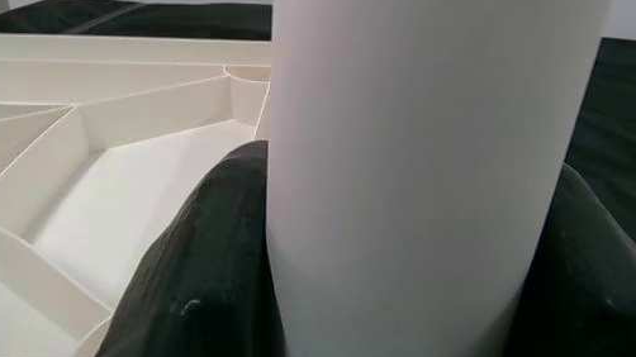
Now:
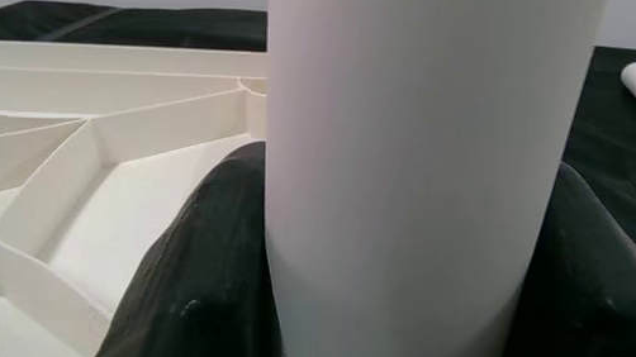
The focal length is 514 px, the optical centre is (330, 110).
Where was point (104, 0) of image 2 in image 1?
out of view
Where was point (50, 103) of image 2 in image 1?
[56, 92]
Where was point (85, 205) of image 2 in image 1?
[71, 191]
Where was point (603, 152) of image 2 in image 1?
[623, 151]
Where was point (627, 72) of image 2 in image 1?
out of view
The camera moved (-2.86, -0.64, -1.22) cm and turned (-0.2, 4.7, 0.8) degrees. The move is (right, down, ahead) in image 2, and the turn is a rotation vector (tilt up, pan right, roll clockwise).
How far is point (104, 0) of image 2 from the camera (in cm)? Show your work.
In image 1: out of view, so can't triangulate
Estimated depth ~ 65.1 cm
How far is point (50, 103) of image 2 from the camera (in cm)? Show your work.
In image 1: (56, 92)
Lens distortion: small
With the camera's turn undone = (56, 92) rotated by (0.2, -4.7, -0.8) degrees = (-1, 94)
Parallax in x = -1 - 50 = -51 px
Pixels from centre = -1 - 330 = -331 px
Depth = (focal length * move right - pixels from centre * move ahead) / parallax = (514 * (-2.86) - (-331) * (-1.22)) / (-51) = (-1470.04 - 403.82) / (-51) = -1873.86 / (-51) = 36.7 cm
